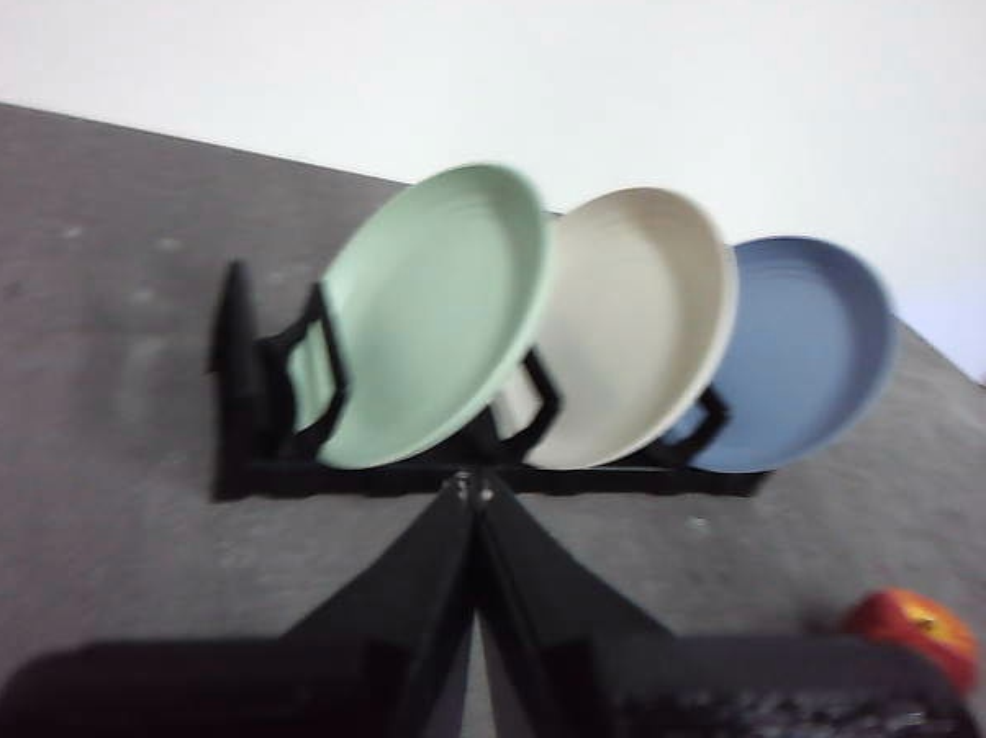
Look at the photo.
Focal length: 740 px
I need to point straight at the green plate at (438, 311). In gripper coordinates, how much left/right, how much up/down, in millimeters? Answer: left: 22, then down: 66
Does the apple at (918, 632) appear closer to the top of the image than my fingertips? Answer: no
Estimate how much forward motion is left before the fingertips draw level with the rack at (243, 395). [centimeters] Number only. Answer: 21.9
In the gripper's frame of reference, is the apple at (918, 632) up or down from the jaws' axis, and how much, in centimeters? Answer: down: 22.5
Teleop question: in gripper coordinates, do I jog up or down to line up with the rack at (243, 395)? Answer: down
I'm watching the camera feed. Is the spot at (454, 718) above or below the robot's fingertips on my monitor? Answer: below
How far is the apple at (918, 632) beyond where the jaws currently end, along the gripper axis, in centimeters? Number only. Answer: 22.1
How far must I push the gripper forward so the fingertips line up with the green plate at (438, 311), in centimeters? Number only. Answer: 31.2
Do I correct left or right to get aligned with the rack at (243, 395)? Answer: left
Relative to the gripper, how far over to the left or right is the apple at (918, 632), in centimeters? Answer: right: 24.9
